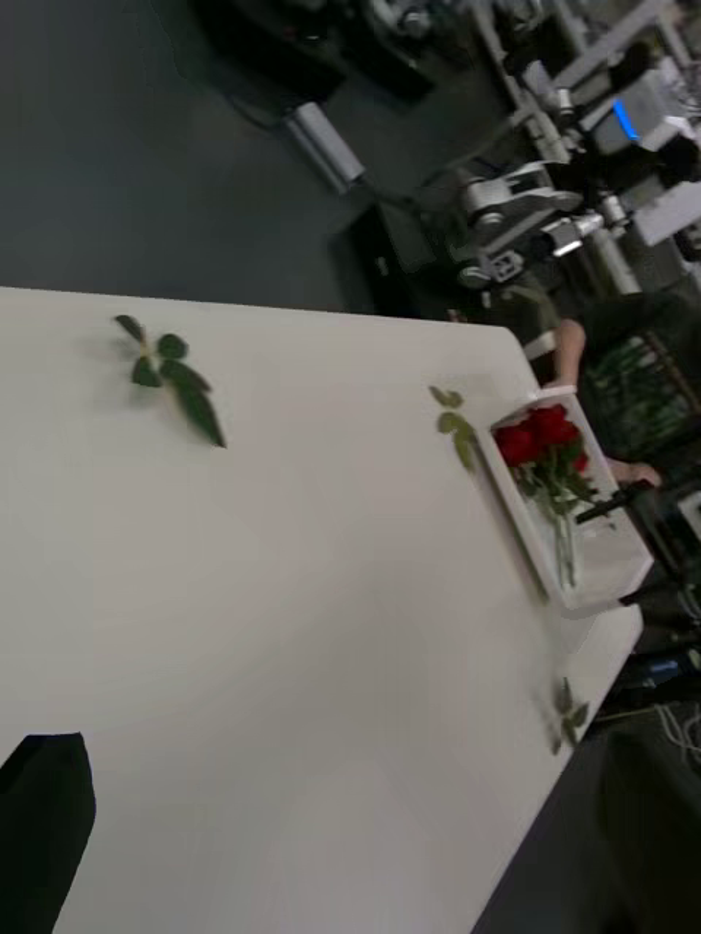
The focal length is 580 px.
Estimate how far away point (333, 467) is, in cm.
69.5
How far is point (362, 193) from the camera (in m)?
2.76
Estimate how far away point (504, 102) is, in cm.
556.1
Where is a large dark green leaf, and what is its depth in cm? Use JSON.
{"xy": [127, 323], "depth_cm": 52.0}
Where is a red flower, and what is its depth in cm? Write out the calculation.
Location: (517, 445)
Edge pixels: (510, 428), (526, 461)
Apparent size = √((526 − 510)² + (461 − 428)²) = 37 px
Physical size ≈ 6.1 cm
Depth = focal length × physical size ÷ apparent size = 580 × 6.1 ÷ 37 = 95.6 cm
